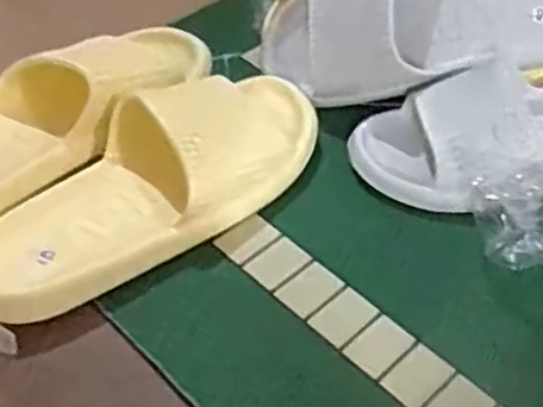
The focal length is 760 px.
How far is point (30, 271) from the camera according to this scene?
0.50 meters

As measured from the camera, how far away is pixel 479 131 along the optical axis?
526 mm

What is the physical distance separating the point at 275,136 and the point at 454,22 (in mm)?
174

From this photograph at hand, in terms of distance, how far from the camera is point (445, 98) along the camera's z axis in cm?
54.7

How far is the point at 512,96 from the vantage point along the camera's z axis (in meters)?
0.53

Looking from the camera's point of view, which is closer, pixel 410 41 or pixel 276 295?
pixel 276 295

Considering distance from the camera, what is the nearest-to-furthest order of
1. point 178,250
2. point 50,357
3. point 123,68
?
point 50,357 < point 178,250 < point 123,68

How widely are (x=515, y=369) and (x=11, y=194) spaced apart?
34.9 cm

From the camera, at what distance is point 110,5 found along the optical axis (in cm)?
84.1

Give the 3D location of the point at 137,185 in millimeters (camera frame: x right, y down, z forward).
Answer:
(-89, -13, 532)

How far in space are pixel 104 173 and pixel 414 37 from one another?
0.838ft

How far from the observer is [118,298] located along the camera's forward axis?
50.6cm

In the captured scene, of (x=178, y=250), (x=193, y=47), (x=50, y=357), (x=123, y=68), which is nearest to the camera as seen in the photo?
(x=50, y=357)

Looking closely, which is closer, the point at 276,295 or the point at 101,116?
the point at 276,295

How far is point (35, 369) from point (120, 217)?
10.8 cm

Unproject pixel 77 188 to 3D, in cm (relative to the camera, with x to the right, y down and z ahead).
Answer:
(-12.9, -1.0, 54.0)

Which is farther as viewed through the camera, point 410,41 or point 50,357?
point 410,41

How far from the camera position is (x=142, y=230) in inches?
20.32

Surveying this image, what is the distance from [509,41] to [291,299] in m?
0.27

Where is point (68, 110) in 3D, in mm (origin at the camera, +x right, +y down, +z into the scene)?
(-157, -74, 628)

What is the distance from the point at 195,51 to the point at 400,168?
0.20 metres

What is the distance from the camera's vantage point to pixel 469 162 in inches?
20.54

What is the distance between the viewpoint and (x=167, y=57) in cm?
60.8
